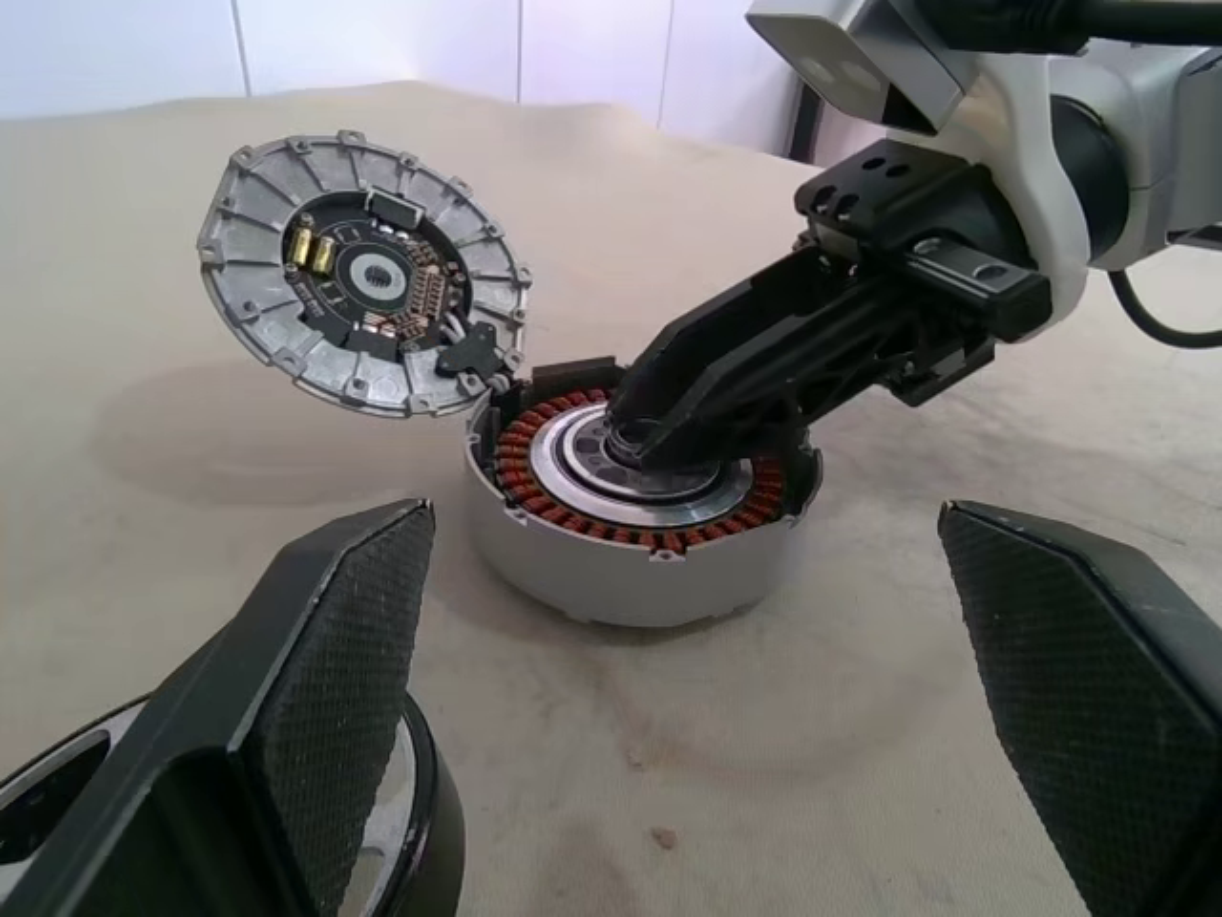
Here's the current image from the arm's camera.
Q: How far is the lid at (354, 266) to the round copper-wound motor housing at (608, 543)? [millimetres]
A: 89
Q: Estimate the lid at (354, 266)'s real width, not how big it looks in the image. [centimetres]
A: 7.5
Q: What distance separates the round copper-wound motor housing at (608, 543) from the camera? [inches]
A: 6.3
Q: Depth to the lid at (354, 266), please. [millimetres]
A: 177
